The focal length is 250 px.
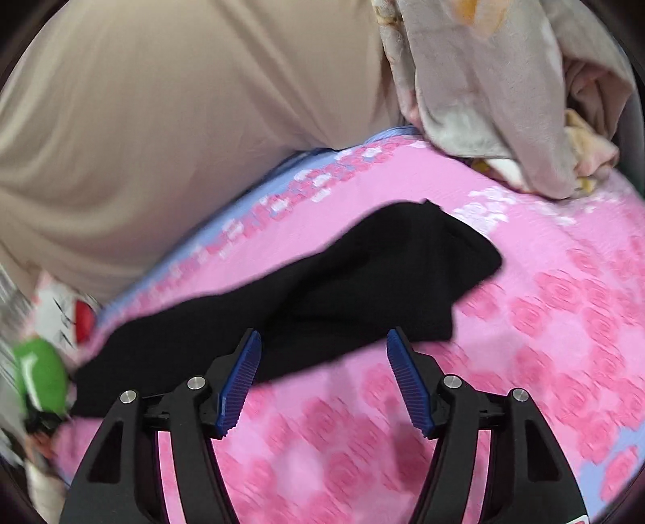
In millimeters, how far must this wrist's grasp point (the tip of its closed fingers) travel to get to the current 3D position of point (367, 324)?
55

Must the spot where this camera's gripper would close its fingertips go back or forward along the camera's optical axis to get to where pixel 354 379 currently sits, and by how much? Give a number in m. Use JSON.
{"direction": "forward", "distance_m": 0.027}

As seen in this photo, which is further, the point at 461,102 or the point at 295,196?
the point at 295,196

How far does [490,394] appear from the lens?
0.219 feet

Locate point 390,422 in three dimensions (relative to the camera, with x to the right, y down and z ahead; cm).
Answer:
(4.0, 9.1, 12.6)

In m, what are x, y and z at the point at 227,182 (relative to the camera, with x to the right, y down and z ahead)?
(-0.206, -0.189, 0.484)

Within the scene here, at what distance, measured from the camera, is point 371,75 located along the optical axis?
36.2 centimetres

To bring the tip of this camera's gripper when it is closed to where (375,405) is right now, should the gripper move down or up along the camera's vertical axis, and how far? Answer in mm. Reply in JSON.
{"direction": "down", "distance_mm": 48}

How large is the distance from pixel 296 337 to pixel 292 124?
0.423 m

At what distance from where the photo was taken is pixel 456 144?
0.975ft

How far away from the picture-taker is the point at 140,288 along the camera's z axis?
576 millimetres

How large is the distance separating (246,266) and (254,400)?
205mm

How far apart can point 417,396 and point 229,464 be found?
156mm

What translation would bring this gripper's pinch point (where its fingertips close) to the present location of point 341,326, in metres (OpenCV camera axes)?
(0.012, 0.006, 0.056)

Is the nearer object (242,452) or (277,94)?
(242,452)

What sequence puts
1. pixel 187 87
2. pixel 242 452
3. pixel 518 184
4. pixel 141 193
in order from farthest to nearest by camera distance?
pixel 141 193 > pixel 187 87 > pixel 518 184 > pixel 242 452

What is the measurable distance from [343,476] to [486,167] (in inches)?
15.26

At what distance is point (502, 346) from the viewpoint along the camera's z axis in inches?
4.92

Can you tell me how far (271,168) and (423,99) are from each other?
343mm

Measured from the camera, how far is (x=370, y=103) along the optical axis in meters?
0.406

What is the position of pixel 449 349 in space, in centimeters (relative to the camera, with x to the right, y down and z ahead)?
(8.4, 5.3, 14.6)

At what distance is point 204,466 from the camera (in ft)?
0.131

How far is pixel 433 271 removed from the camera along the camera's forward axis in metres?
0.172

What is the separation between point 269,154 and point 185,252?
1.011ft

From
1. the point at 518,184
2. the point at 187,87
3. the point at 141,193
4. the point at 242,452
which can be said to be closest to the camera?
the point at 242,452

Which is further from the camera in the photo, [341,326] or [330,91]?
[330,91]

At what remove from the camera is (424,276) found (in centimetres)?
17.2
